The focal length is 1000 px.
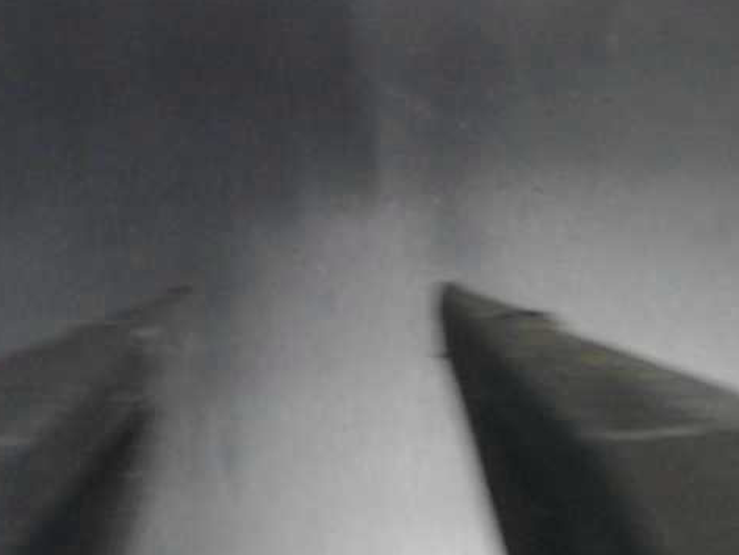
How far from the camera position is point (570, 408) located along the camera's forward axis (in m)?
0.105

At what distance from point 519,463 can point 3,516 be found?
0.227 feet

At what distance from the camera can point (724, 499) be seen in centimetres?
9.0

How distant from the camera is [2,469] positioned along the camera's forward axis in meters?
0.094

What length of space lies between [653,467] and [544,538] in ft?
0.132

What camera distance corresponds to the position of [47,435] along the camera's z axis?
0.346 ft

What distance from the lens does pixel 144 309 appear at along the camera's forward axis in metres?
0.146

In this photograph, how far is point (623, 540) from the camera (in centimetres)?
9.1

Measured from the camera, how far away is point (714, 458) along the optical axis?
0.304 ft

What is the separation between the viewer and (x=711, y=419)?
0.328ft

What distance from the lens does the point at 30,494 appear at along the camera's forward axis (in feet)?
0.334

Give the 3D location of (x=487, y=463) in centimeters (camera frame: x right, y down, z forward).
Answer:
(1.7, 2.6, 14.3)

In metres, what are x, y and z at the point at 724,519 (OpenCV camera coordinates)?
(0.032, 0.022, 0.090)

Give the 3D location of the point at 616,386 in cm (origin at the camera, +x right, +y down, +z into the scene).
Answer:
(2.7, 1.2, 11.1)

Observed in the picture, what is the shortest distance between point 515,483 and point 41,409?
2.52 inches
